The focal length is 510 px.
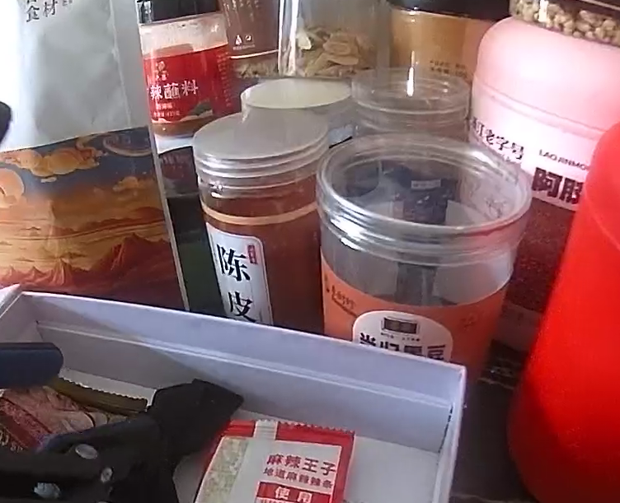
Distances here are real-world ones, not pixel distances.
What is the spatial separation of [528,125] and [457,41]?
8.8cm

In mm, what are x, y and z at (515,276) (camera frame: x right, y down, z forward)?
(98, 8, 229)

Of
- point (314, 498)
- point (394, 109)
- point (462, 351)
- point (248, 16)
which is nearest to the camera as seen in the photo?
point (314, 498)

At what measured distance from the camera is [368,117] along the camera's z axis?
0.236m

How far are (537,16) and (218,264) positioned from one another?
185 millimetres

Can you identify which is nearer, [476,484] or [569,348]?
[569,348]

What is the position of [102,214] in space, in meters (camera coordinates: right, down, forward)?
(-0.095, -0.021, 0.222)

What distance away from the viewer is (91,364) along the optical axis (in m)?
0.252

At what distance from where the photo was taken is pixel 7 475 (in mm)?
102

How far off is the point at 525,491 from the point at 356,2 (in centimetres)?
27.2

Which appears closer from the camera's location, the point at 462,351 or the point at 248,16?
the point at 462,351

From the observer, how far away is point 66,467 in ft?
0.381

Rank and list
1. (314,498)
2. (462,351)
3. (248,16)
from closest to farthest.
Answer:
1. (314,498)
2. (462,351)
3. (248,16)

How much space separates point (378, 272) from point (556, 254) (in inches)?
3.57

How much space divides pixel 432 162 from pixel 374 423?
116 mm

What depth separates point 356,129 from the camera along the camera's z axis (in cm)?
23.8

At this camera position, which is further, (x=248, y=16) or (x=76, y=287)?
(x=248, y=16)

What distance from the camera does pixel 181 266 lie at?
0.820 ft

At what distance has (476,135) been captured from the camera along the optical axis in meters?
0.225

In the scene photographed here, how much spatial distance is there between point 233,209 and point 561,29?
0.160 m

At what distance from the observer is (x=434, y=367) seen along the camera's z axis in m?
0.183

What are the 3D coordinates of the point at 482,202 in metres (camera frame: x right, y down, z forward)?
(0.065, -0.021, 0.187)

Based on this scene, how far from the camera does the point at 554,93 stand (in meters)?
0.181
